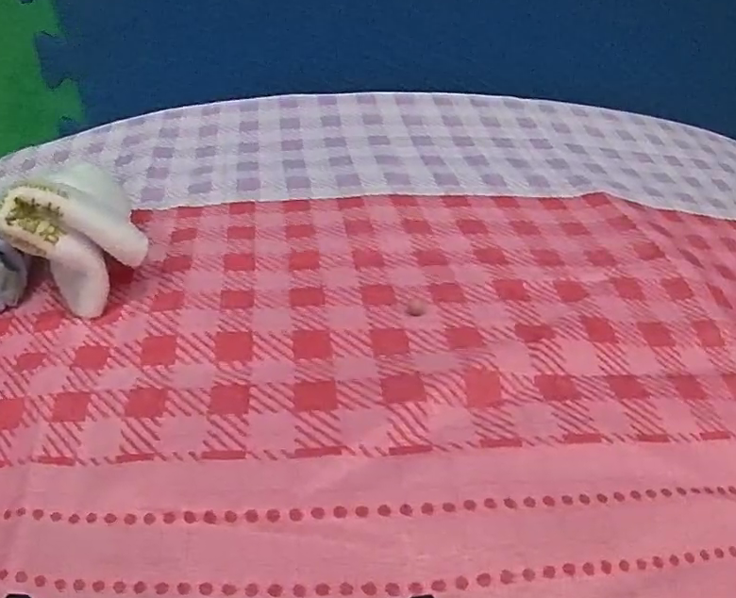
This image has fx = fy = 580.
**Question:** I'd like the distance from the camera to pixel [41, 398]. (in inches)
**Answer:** 6.6 in

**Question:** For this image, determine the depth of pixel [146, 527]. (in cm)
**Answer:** 13.0 cm

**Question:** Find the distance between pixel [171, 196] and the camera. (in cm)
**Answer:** 29.2 cm

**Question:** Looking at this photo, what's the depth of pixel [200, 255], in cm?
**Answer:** 24.0 cm

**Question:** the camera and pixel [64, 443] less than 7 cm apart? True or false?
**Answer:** false

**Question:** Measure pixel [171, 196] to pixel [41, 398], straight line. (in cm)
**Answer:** 15.2 cm

